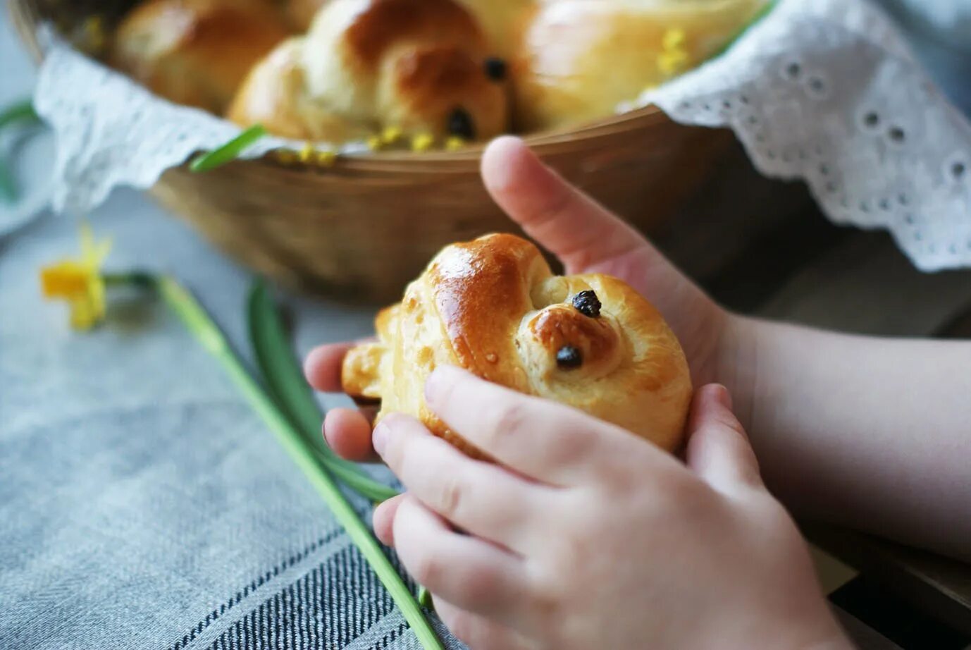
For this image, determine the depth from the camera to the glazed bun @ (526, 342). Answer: Around 0.291 meters.
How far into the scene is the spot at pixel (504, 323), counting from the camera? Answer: It's 0.296 meters away.
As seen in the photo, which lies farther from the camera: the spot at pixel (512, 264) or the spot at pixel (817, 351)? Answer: Probably the spot at pixel (817, 351).
